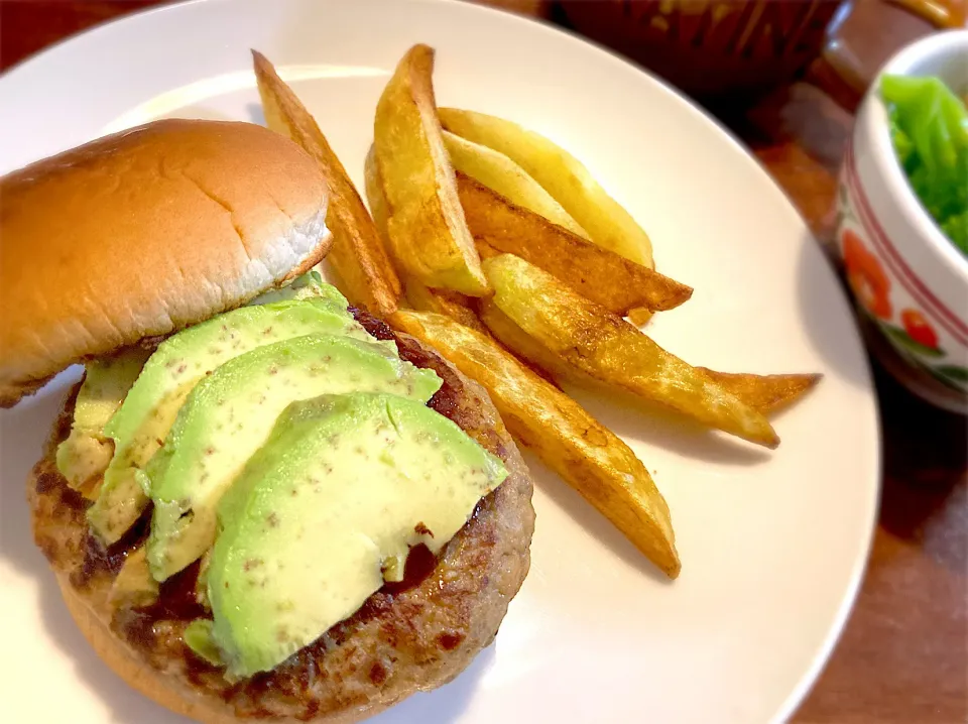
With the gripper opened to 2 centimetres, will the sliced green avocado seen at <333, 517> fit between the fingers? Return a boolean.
false
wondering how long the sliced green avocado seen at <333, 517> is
around 6.2 centimetres
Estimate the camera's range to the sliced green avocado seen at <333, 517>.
around 17.7 centimetres
